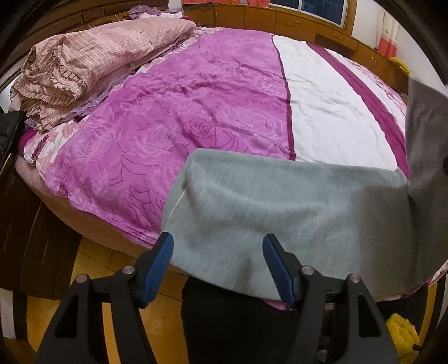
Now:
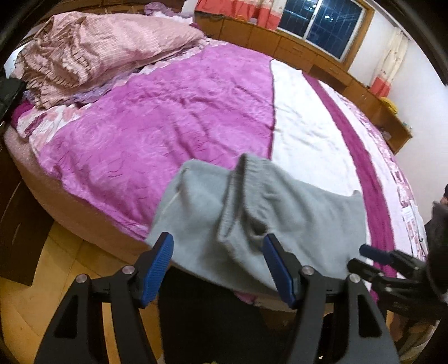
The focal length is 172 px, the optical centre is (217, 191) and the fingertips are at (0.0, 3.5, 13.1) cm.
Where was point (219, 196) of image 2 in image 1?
[234, 187]
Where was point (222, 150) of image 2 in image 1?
[233, 132]
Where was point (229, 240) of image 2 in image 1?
[245, 240]
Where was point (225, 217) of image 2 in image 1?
[239, 212]
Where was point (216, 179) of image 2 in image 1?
[229, 167]
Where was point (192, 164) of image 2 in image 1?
[198, 155]
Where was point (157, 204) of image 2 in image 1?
[163, 207]
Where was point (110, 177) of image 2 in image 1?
[111, 186]
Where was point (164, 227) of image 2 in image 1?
[173, 232]
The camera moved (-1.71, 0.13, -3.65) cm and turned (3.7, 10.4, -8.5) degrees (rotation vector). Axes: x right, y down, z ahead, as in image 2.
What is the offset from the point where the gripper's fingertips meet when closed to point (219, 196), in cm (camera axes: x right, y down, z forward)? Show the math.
In image 1: (234, 187)
Lens distortion: small
Corrected for the turn = (234, 187) rotated by (-3.7, -10.4, 8.5) degrees = (202, 198)
Disparity in x = 202 - 219 = -17 px
Pixels from centre = 202 - 217 = -15 px
Depth = (focal length · move right - pixels from centre · move ahead) / disparity = (172 · (-1.71) - (-15) · (-3.65)) / (-17) = (-294.12 - 54.75) / (-17) = -348.87 / (-17) = 20.5 cm
Right of the camera = (x - centre x) · depth / focal length = (219 - 217) · 20.5 / 172 = 0.2 cm
Down from the camera = (y - centre y) · depth / focal length = (196 - 191) · 20.5 / 172 = 0.6 cm
From the fingertips = (right, down, depth) - fingertips = (0.2, 0.6, 20.5) - (0.0, 3.5, 13.1) = (0.2, -2.9, 7.4) cm
Between the fingers? no
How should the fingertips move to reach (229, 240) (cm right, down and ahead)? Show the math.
In image 1: (245, 240)
Lens distortion: small
Corrected for the turn = (245, 240) rotated by (-3.7, -10.4, 8.5) degrees = (205, 253)
Disparity in x = 205 - 229 = -24 px
Pixels from centre = 205 - 217 = -12 px
Depth = (focal length · move right - pixels from centre · move ahead) / disparity = (172 · (-1.71) - (-12) · (-3.65)) / (-24) = (-294.12 - 43.8) / (-24) = -337.92 / (-24) = 14.1 cm
Right of the camera = (x - centre x) · depth / focal length = (229 - 217) · 14.1 / 172 = 1.0 cm
Down from the camera = (y - centre y) · depth / focal length = (240 - 191) · 14.1 / 172 = 4.0 cm
From the fingertips = (right, down, depth) - fingertips = (1.0, 4.0, 14.1) - (0.0, 3.5, 13.1) = (1.0, 0.5, 1.0) cm
Between the fingers? maybe
